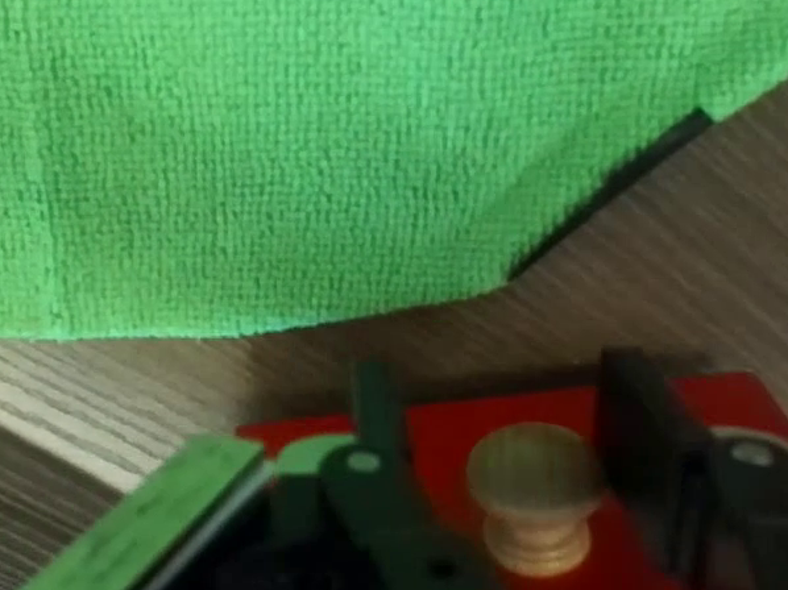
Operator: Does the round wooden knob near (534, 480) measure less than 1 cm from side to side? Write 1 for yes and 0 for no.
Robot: 0
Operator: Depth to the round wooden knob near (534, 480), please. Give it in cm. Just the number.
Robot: 16.8
